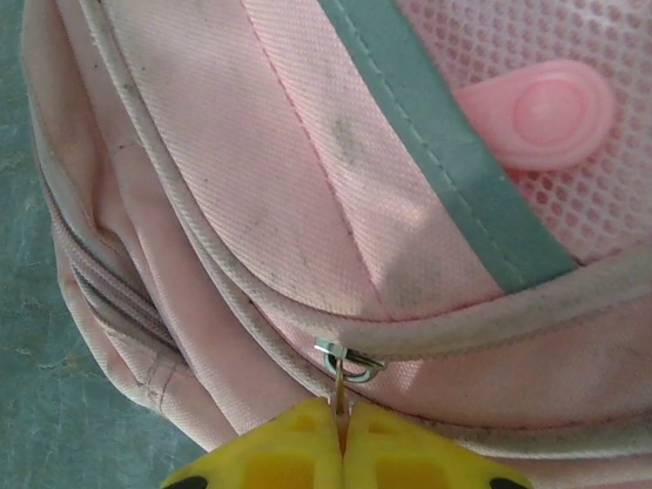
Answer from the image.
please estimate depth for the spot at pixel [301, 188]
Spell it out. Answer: Nine centimetres.
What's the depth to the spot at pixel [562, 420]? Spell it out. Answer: Eight centimetres.
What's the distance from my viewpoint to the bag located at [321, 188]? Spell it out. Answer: Nine centimetres.
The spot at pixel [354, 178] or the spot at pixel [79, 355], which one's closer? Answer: The spot at pixel [354, 178].
